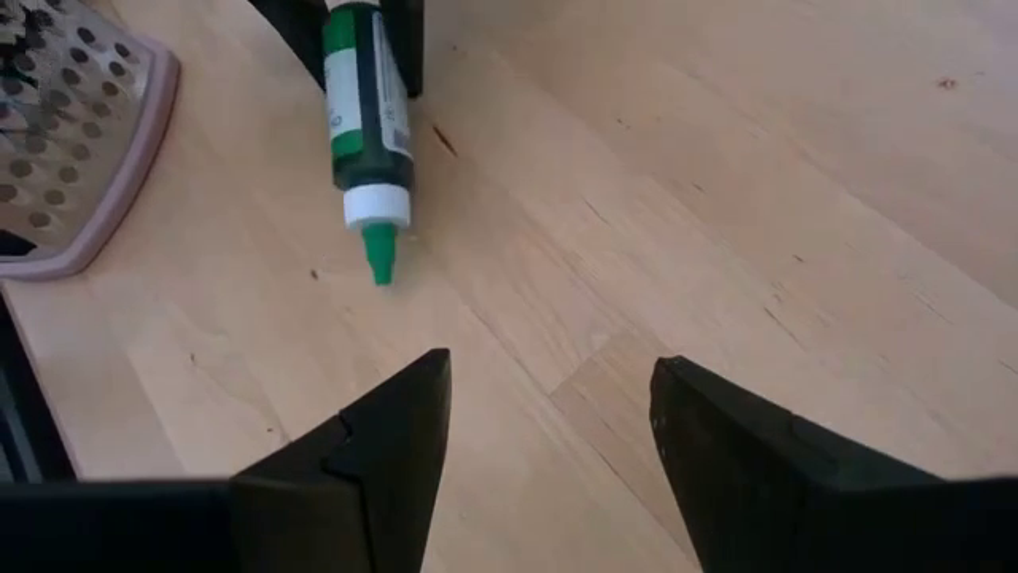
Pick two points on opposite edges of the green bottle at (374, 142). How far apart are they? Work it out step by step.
True size ≈ 3.2 cm
Edges: (332, 146), (409, 140)
Size in pixels = √((409 - 332)² + (146 - 140)²) = 77 px
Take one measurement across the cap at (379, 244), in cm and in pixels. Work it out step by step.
True size ≈ 2.6 cm
Edges: (379, 223), (379, 284)
Size in pixels = 284 - 223 = 61 px
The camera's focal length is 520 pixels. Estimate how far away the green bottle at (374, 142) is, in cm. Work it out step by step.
Distance = focal length × true size / size in pixels = 520 × 3.2 / 77 = 21.6 cm
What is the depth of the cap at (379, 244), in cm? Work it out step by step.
Distance = focal length × true size / size in pixels = 520 × 2.6 / 61 = 22.2 cm
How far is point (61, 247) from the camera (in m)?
0.264
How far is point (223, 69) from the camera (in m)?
0.298
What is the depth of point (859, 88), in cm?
21.2
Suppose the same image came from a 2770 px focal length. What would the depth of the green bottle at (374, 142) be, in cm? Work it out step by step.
Distance = focal length × true size / size in pixels = 2770 × 3.2 / 77 = 115.1 cm
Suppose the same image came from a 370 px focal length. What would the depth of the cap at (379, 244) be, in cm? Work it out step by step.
Distance = focal length × true size / size in pixels = 370 × 2.6 / 61 = 15.8 cm
